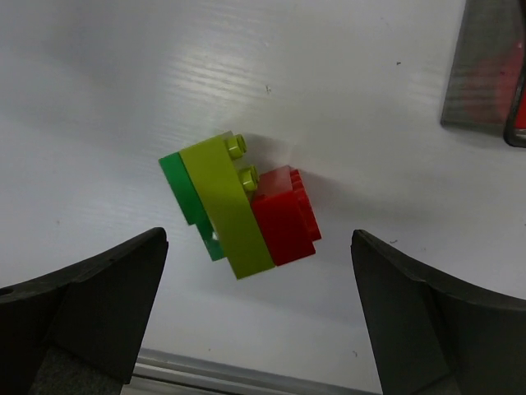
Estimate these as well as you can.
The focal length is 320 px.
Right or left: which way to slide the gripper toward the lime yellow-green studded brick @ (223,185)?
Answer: left
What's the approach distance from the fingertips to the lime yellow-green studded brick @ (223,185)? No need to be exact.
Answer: 1 centimeter
